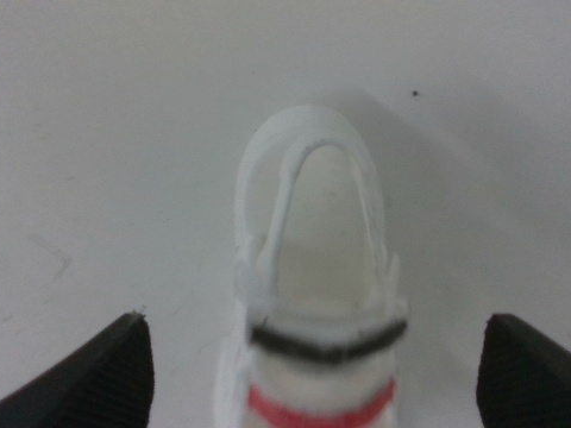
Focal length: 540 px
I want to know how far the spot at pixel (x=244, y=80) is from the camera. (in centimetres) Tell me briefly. From the viewpoint of this photo, the spot at pixel (x=244, y=80) is 17.7 cm away.
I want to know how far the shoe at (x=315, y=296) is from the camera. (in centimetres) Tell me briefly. From the viewpoint of this photo, the shoe at (x=315, y=296) is 17.8 cm away.
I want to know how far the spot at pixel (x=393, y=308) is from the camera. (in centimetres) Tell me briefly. From the viewpoint of this photo, the spot at pixel (x=393, y=308) is 18.1 cm away.
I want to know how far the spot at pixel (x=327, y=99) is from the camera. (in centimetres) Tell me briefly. From the viewpoint of this photo, the spot at pixel (x=327, y=99) is 18.0 cm away.
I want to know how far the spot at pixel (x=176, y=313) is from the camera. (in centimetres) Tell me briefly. From the viewpoint of this photo, the spot at pixel (x=176, y=313) is 17.3 cm away.
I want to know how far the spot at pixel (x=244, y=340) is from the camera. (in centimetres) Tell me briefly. From the viewpoint of this photo, the spot at pixel (x=244, y=340) is 17.3 cm away.
